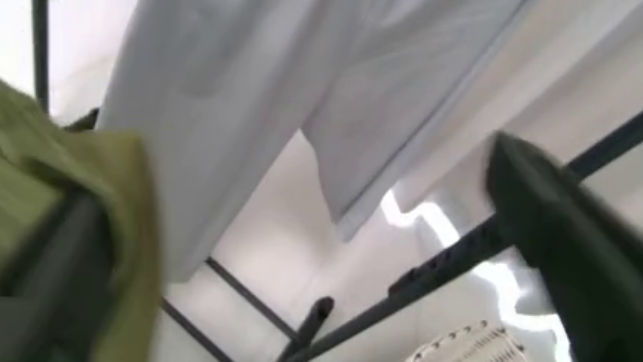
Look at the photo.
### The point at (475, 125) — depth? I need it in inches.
45 inches.

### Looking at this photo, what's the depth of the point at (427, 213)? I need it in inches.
55 inches.

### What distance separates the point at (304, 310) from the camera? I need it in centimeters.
111 centimeters.

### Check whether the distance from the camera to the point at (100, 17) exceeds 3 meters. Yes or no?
No.

